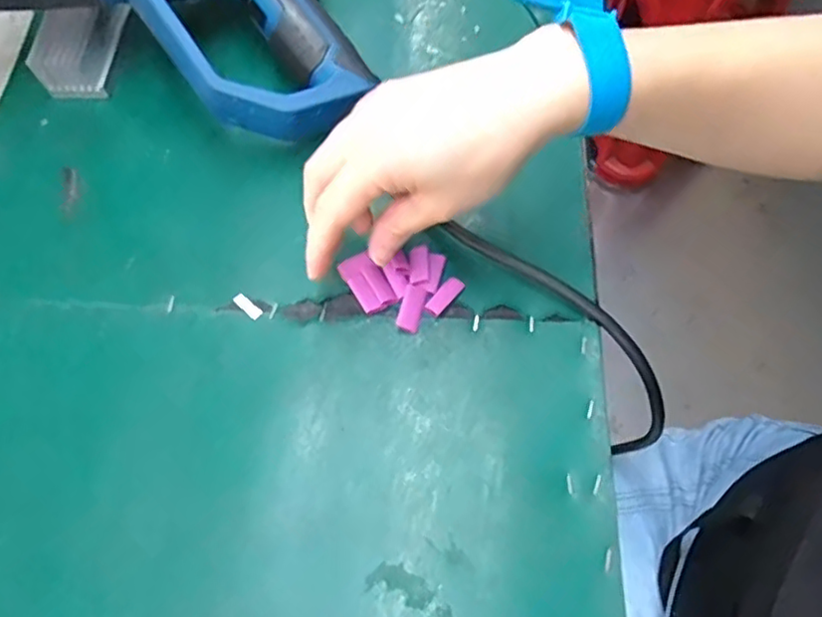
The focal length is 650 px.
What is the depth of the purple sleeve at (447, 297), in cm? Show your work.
Edge pixels: (459, 279), (429, 313)
True size ≈ 2.5 cm
Size in pixels = sqrt((459 - 429)^2 + (313 - 279)^2) = 45 px
Depth = focal length * true size / size in pixels = 650 * 2.5 / 45 = 36.1 cm
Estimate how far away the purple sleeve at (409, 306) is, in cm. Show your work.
Edge pixels: (419, 284), (405, 332)
True size ≈ 2.8 cm
Size in pixels = sqrt((419 - 405)^2 + (332 - 284)^2) = 50 px
Depth = focal length * true size / size in pixels = 650 * 2.8 / 50 = 36.4 cm
